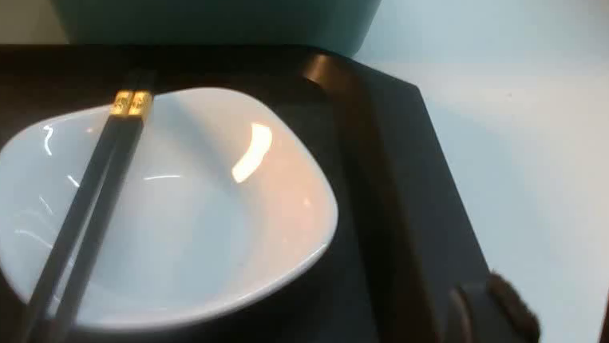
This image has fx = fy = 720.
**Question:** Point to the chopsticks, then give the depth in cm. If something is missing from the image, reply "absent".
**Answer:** [94, 197], 28.3 cm

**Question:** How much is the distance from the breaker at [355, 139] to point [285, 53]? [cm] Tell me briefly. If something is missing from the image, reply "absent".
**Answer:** absent

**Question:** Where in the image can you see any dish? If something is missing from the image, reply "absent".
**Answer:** [220, 221]

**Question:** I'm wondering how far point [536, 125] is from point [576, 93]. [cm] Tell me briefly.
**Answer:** About 4.3 cm apart.

